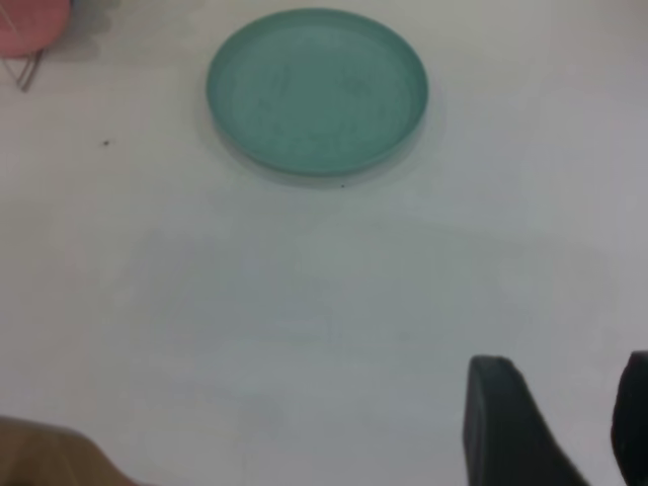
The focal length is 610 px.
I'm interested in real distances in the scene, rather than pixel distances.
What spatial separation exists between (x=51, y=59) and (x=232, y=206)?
25.5 cm

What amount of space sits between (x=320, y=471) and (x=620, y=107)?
0.44 metres

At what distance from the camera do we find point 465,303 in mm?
476

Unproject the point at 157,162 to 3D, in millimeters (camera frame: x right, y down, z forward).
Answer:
(-142, -76, 544)

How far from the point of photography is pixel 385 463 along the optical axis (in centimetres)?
41.3

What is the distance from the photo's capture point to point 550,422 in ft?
1.41

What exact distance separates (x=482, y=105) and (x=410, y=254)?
183mm

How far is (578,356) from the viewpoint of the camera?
0.46 meters

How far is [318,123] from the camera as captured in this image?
0.56m

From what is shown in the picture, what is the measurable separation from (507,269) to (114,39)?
0.44 meters

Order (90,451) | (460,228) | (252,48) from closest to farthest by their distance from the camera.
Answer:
(90,451) < (460,228) < (252,48)

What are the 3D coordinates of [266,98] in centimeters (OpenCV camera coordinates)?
(-4.8, -14.0, 57.7)

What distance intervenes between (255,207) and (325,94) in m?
0.14

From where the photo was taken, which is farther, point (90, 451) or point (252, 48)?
point (252, 48)

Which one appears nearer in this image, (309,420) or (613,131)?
(309,420)

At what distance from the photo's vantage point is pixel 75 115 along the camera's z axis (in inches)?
22.42

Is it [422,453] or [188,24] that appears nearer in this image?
[422,453]

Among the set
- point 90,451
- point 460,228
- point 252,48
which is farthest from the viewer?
point 252,48

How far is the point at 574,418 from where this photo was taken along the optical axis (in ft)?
1.42

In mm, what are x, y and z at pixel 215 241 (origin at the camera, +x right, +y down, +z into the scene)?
(-84, -6, 502)

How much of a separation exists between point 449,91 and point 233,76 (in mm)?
207

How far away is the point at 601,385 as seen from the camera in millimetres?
444

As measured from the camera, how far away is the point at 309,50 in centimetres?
60.9
